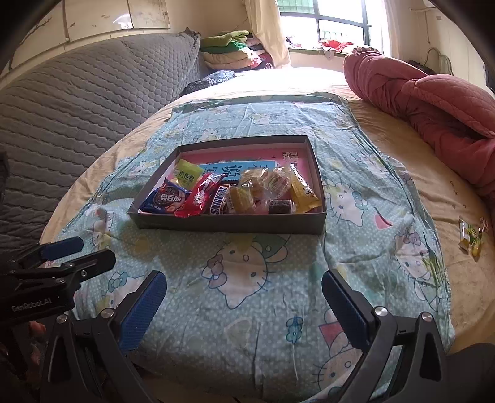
In camera coordinates, the teal cartoon-cat sheet at <244, 321> has a depth of 17.2 cm.
From the viewpoint of this photo, the tan bedspread at <382, 128> is 42.3 cm away.
The depth at the yellow snack bag at <186, 172> is 31.5 cm.
Measured across, the red wrapper at <205, 188> comes to 2.9 cm.
Of the shallow box at <296, 148> and the red wrapper at <205, 188>, the more remote from the camera is the shallow box.
